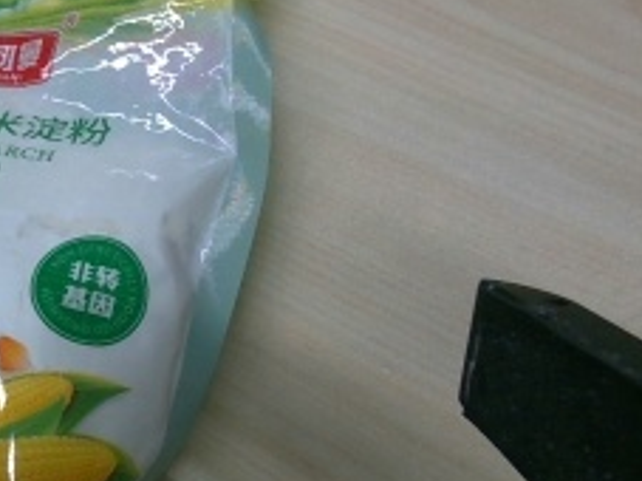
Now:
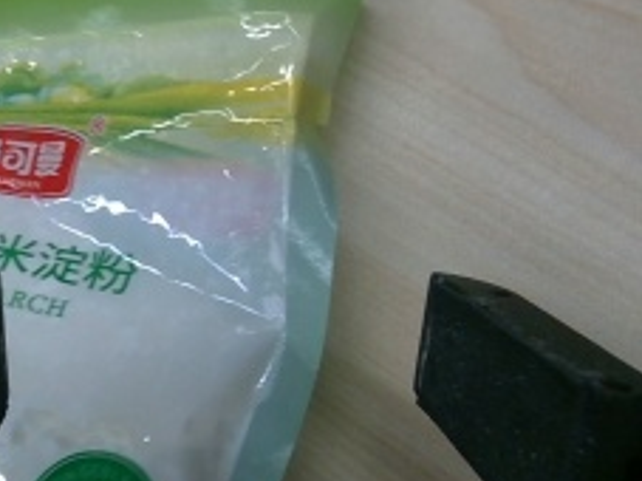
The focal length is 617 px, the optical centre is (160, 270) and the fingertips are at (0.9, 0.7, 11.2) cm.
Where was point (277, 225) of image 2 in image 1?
[222, 83]
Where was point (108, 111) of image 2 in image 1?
[79, 8]
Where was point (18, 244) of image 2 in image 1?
[7, 117]
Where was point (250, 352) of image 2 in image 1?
[211, 172]
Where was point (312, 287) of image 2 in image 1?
[253, 132]
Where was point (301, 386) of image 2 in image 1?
[252, 203]
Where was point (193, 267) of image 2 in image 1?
[160, 115]
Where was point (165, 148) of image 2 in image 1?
[128, 31]
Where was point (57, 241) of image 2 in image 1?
[41, 114]
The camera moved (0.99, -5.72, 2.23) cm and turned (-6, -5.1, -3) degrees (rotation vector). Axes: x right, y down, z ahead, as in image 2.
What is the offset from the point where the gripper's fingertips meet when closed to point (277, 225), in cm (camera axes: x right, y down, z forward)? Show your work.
Match in image 1: (222, 83)
Lens distortion: small
Corrected for the turn = (222, 83) rotated by (6, 5.1, 3) degrees = (294, 12)
Parallax in y = 12 - 225 = -213 px
Pixels from centre = 12 - 270 = -258 px
Depth = (focal length * move down - pixels from centre * move ahead) / parallax = (617 * (-5.72) - (-258) * 2.23) / (-213) = (-3529.24 - (-575.34)) / (-213) = -2953.9 / (-213) = 13.9 cm
Right of the camera = (x - centre x) * depth / focal length = (277 - 160) * 13.9 / 617 = 2.6 cm
Down from the camera = (y - centre y) * depth / focal length = (225 - 270) * 13.9 / 617 = -1.0 cm
From the fingertips = (right, down, depth) - fingertips = (2.6, -1.0, 13.9) - (0.9, 0.7, 11.2) = (1.7, -1.7, 2.7) cm
Between the fingers? no
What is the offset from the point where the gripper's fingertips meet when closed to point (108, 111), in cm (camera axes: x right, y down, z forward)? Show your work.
Match in image 1: (79, 8)
Lens distortion: small
Corrected for the turn = (79, 8) rotated by (6, 5.1, 3) degrees = (148, -73)
Parallax in y = -73 - 111 = -184 px
Pixels from centre = -73 - 270 = -343 px
Depth = (focal length * move down - pixels from centre * move ahead) / parallax = (617 * (-5.72) - (-343) * 2.23) / (-184) = (-3529.24 - (-764.89)) / (-184) = -2764.35 / (-184) = 15.0 cm
Right of the camera = (x - centre x) * depth / focal length = (108 - 160) * 15.0 / 617 = -1.3 cm
Down from the camera = (y - centre y) * depth / focal length = (111 - 270) * 15.0 / 617 = -3.9 cm
From the fingertips = (right, down, depth) - fingertips = (-1.3, -3.9, 15.0) - (0.9, 0.7, 11.2) = (-2.2, -4.6, 3.8) cm
Between the fingers? no
